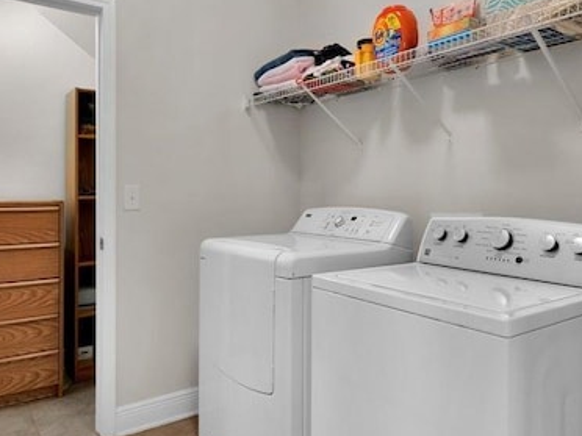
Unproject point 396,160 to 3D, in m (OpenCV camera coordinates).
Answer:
(0.49, -0.27, 2.24)

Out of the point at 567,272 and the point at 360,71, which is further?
the point at 360,71

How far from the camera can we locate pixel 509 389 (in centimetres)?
98

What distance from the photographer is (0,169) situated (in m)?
3.08

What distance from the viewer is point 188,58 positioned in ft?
7.97

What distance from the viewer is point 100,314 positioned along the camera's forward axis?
2.26 metres

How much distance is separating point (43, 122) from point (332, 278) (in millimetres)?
2628

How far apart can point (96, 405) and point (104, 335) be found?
0.43 m

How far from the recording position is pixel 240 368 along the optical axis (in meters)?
1.88

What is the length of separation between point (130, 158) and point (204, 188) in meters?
0.40

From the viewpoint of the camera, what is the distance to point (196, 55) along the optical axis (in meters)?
2.45

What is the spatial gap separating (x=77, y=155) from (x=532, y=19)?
2.65m

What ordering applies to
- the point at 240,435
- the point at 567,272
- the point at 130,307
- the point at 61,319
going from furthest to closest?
1. the point at 61,319
2. the point at 130,307
3. the point at 240,435
4. the point at 567,272

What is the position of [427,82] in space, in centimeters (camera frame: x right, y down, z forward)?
(60, -59, 208)

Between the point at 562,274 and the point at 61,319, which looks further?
the point at 61,319

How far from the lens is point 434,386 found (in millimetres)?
1120

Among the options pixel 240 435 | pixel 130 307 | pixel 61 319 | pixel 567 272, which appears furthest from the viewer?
pixel 61 319

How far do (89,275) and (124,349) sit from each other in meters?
0.99

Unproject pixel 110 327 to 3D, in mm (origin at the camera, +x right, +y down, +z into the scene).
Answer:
(-812, 489, 2257)

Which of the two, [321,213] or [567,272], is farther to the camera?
[321,213]

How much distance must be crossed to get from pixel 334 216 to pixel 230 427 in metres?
0.99

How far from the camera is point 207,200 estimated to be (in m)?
2.52

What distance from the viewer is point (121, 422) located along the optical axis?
230 centimetres
